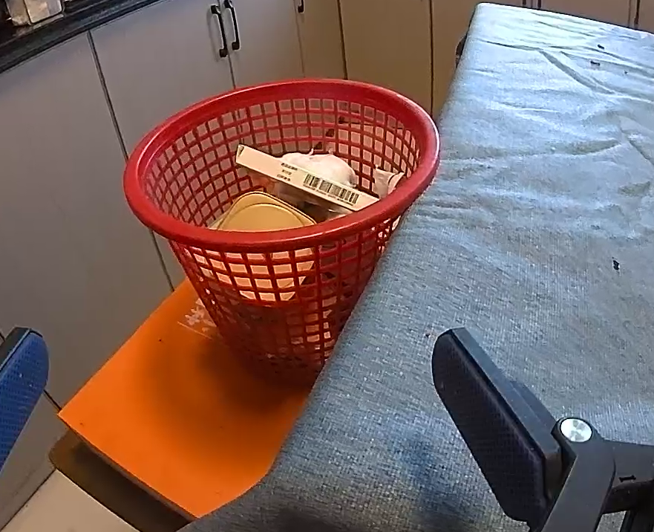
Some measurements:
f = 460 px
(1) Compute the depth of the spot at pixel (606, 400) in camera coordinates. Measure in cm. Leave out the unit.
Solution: 14
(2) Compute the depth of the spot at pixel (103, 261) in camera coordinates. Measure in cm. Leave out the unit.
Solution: 77
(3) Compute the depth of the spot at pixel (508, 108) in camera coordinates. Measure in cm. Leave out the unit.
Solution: 31
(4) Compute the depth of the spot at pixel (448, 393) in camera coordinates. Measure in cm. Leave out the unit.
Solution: 11
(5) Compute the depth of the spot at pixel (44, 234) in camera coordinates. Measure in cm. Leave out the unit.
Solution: 63
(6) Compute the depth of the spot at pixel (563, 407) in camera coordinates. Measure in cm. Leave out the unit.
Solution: 14
